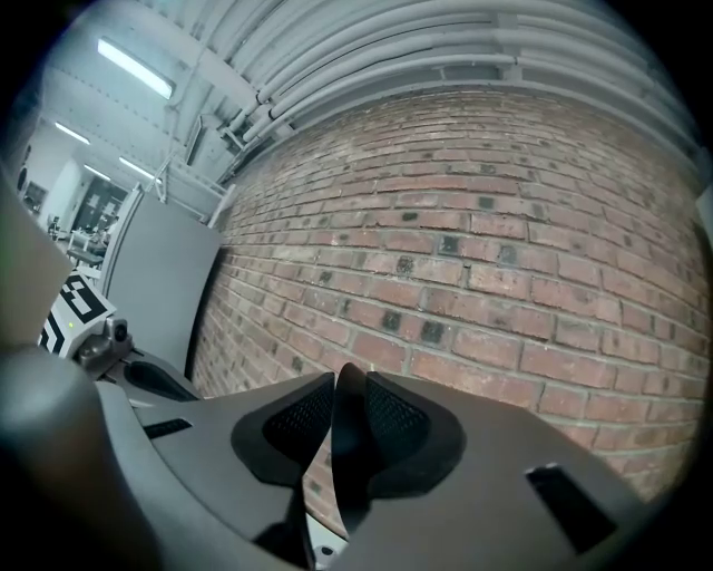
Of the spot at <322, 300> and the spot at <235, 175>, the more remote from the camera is the spot at <235, 175>.
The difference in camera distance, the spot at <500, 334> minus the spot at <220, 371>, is -32.0 cm.
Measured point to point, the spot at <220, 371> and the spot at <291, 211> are 73.8 cm apart.
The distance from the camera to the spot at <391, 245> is 37.1 cm.
